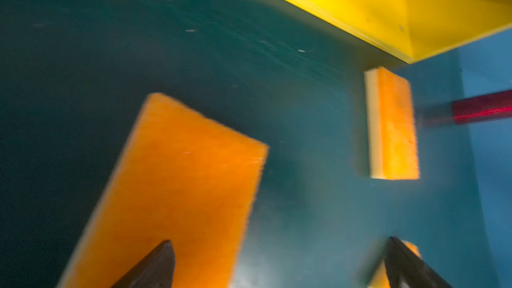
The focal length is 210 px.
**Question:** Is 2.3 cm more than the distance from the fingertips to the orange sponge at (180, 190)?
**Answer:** nope

